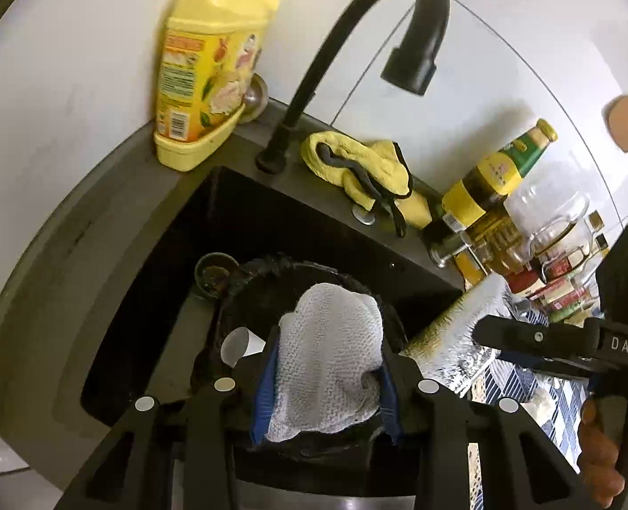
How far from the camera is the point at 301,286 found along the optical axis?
1.237 feet

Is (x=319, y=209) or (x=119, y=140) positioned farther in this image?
(x=319, y=209)

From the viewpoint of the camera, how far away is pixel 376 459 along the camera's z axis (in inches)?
14.00

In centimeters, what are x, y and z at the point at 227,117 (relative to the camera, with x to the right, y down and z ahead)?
(-10.4, -16.3, 28.5)

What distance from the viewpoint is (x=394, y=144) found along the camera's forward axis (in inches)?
15.12

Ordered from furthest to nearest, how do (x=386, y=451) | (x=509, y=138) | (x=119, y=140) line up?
1. (x=386, y=451)
2. (x=509, y=138)
3. (x=119, y=140)

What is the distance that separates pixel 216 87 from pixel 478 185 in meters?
0.356

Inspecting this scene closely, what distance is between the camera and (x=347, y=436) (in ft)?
0.854

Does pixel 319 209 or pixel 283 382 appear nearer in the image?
pixel 283 382

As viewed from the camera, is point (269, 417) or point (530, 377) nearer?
point (269, 417)

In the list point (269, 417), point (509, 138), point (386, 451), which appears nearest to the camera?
point (269, 417)

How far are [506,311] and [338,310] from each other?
0.448 ft

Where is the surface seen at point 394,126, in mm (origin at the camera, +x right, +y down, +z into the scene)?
(119, -196, 370)

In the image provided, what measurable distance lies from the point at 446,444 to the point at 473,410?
0.020m

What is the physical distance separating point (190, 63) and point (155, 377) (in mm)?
379

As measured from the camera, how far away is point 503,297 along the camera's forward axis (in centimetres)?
16.1

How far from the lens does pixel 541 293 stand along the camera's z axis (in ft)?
1.442

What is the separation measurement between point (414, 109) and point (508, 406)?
394mm

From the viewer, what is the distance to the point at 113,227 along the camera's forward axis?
21.6cm

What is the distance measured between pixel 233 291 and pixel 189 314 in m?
0.136

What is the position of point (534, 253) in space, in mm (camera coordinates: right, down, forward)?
(357, -6, 339)

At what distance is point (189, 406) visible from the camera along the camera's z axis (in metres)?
0.067

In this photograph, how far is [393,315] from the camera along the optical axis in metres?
0.358
